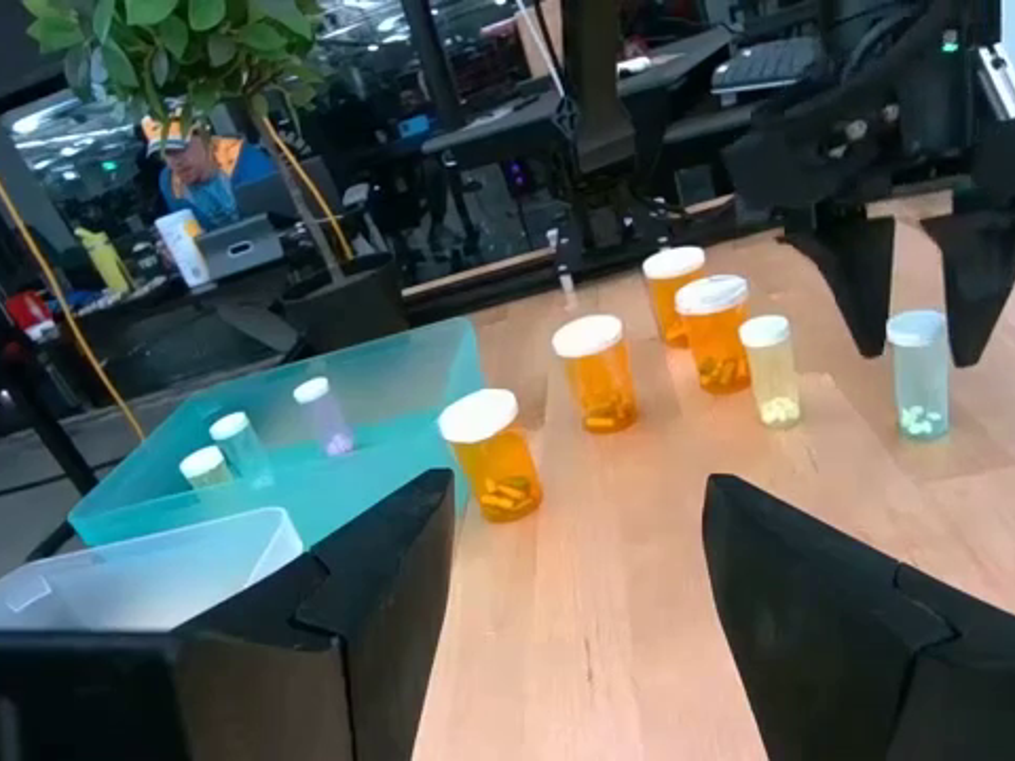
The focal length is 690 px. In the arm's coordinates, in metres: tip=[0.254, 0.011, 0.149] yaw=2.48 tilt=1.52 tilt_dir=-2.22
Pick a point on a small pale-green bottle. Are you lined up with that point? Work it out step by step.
Small pale-green bottle: at (916, 373)
Spot straight below the gripper: below the image
Offset right in the image ≈ 0.158 m
Offset up in the image ≈ 0.213 m
Image right, in the arm's axes = (cos(yaw), sin(yaw)) = (cos(2.48), sin(2.48)) = (-0.789, 0.614)
Image up, in the arm's axes = (-sin(yaw), cos(yaw)) = (-0.614, -0.789)
Move = offset right × image right + offset up × image up = 0.158 × (-0.789, 0.614) + 0.213 × (-0.614, -0.789) = (-0.255, -0.071) m
Goal = tip + move = (0.254, 0.011) + (-0.255, -0.071) = (-0.001, -0.060) m
Distance to move = √((-0.255)² + (-0.071)²) = 0.265 m
Lined up (within 0.02 m)? 0.265 ≥ 0.02, so no
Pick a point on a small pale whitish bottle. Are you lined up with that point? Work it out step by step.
Small pale whitish bottle: at (764, 368)
Spot straight below the gripper: below the image
Offset right in the image ≈ 0.096 m
Offset up in the image ≈ 0.252 m
Image right, in the arm's axes = (cos(yaw), sin(yaw)) = (cos(2.48), sin(2.48)) = (-0.789, 0.614)
Image up, in the arm's axes = (-sin(yaw), cos(yaw)) = (-0.614, -0.789)
Move = offset right × image right + offset up × image up = 0.096 × (-0.789, 0.614) + 0.252 × (-0.614, -0.789) = (-0.230, -0.140) m
Goal = tip + move = (0.254, 0.011) + (-0.230, -0.140) = (0.024, -0.129) m
Distance to move = √((-0.230)² + (-0.140)²) = 0.269 m
Lined up (within 0.02 m)? 0.269 ≥ 0.02, so no
